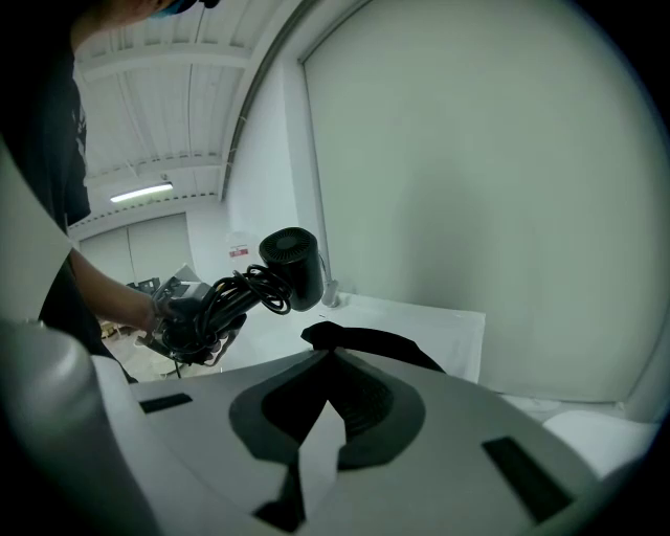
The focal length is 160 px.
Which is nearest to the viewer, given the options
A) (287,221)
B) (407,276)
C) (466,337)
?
(466,337)

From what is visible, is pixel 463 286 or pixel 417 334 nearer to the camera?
pixel 417 334

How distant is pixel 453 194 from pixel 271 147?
1.09 metres

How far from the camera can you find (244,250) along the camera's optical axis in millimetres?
1449

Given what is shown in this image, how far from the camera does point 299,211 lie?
78.4cm

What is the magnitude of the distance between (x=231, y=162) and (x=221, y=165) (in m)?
0.19

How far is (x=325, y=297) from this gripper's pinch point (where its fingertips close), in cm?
46.1

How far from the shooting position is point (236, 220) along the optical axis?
221.4 centimetres

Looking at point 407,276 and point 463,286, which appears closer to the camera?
point 463,286

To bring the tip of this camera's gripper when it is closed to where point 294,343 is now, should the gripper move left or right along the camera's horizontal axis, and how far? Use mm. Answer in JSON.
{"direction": "left", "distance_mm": 158}

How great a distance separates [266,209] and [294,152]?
51.1cm

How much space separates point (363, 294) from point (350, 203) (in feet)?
1.45

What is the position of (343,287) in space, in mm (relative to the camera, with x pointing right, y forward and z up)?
(48, 860, -105)

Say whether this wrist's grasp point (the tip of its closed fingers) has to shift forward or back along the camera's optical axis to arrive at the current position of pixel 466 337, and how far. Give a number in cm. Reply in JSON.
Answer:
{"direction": "forward", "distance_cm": 17.8}

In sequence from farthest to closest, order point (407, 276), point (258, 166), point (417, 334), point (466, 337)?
1. point (258, 166)
2. point (407, 276)
3. point (417, 334)
4. point (466, 337)

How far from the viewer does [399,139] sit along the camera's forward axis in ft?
1.50

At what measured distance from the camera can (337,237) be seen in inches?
32.11

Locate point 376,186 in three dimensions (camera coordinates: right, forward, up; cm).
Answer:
(16.5, 58.2, 32.7)

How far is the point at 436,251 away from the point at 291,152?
843mm

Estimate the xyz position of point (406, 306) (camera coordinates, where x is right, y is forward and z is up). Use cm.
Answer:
(22.2, 46.0, -11.8)

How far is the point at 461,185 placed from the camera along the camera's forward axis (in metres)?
0.36

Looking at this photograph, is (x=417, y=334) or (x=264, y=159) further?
(x=264, y=159)

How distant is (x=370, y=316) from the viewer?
0.51 metres

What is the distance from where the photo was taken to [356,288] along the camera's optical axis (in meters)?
0.79

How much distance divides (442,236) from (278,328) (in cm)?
77.8

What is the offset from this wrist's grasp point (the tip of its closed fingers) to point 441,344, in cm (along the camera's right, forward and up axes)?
(24.9, 19.4, -12.2)

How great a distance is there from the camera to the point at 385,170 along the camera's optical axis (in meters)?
0.53
